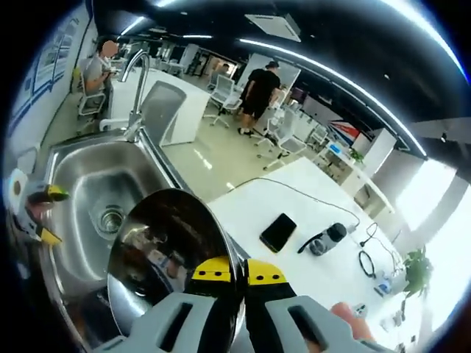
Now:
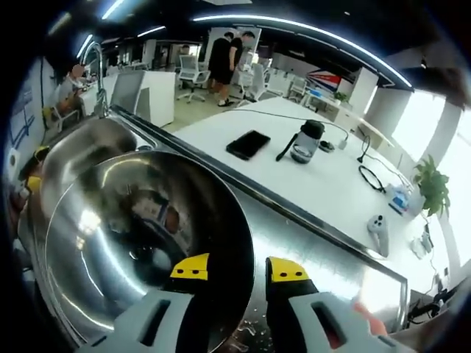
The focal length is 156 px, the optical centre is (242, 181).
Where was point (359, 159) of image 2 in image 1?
[361, 244]
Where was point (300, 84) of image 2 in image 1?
[321, 133]
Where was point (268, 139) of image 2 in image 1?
[294, 227]
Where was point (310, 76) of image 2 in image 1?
[331, 125]
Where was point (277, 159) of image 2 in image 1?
[298, 252]
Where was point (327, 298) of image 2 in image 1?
on the gripper
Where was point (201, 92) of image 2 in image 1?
[226, 117]
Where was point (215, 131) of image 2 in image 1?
[251, 209]
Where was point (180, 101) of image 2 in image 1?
[204, 121]
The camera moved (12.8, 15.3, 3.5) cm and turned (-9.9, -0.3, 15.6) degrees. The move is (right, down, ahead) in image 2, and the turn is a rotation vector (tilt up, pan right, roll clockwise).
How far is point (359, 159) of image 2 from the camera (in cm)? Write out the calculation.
Match in image 1: (361, 244)
Lens distortion: too large to triangulate
Depth ≈ 61.9 cm
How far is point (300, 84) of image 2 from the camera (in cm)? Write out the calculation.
Match in image 1: (321, 133)
Lens distortion: too large to triangulate
Depth ≈ 377.3 cm
